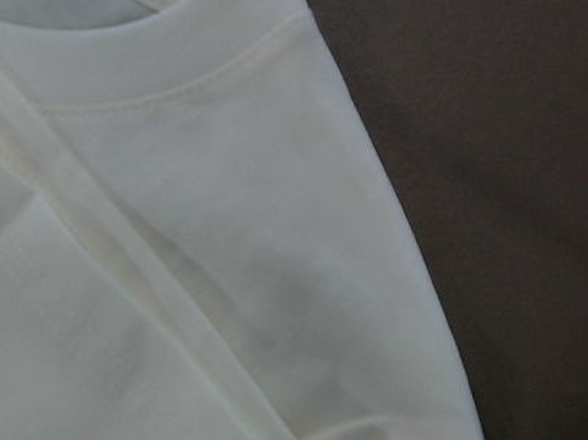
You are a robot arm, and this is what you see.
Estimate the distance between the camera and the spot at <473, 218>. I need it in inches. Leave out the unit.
6.4
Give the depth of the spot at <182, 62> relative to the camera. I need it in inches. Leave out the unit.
6.9
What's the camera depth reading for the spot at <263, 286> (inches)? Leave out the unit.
6.5
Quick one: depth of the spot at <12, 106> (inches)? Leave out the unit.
7.2
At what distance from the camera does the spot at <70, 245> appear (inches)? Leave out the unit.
6.9
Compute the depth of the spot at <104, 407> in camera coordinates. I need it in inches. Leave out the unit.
6.6
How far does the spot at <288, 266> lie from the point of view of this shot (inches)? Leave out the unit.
6.5
